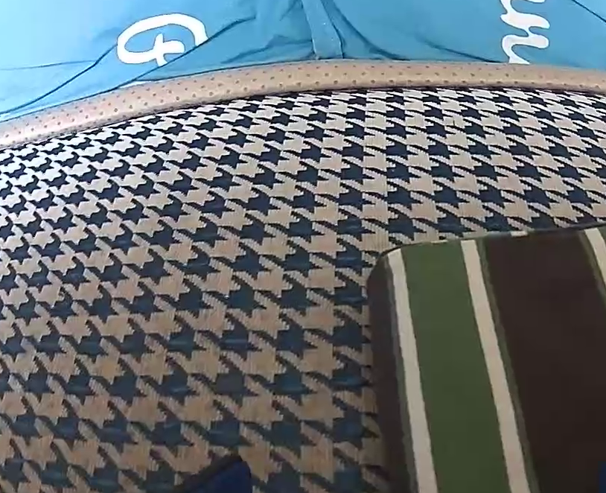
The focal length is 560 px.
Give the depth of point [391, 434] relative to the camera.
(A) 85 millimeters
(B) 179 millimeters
B
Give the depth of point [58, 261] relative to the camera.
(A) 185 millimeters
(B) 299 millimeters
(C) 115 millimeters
B
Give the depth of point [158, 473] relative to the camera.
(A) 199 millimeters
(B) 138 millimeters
A
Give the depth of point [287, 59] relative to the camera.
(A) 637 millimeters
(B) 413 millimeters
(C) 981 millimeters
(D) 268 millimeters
B
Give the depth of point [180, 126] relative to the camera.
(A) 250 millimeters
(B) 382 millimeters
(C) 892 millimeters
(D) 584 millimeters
B
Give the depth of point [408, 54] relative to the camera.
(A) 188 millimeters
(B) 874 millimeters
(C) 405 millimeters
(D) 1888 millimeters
C
